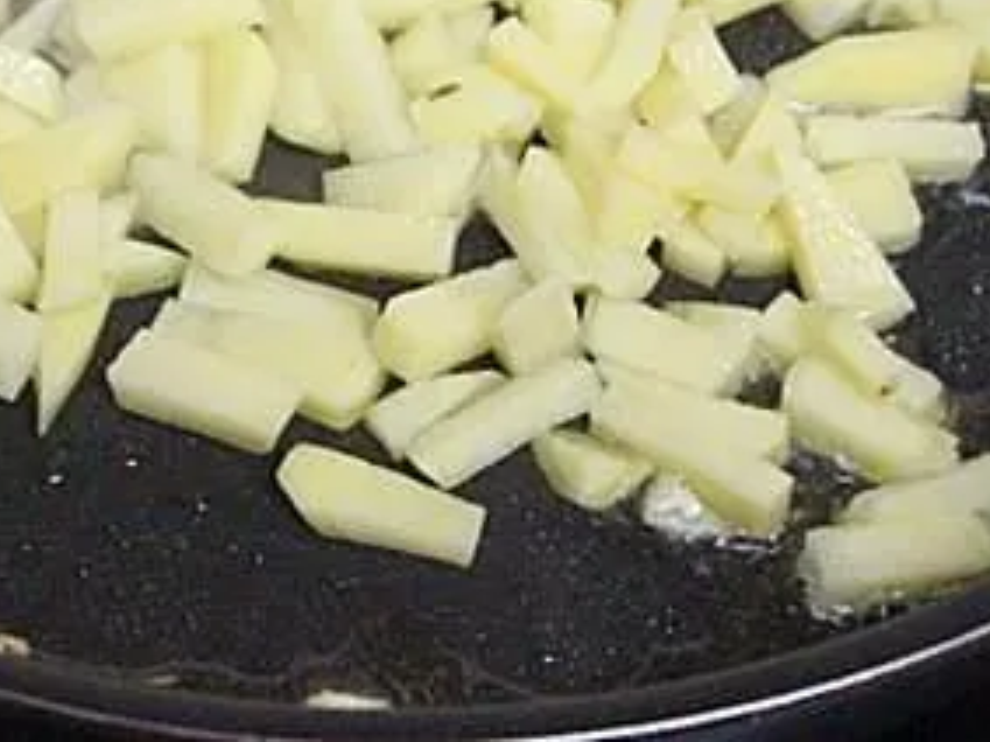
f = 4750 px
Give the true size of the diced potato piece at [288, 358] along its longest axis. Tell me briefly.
I'd put the diced potato piece at [288, 358] at 2.2 centimetres.

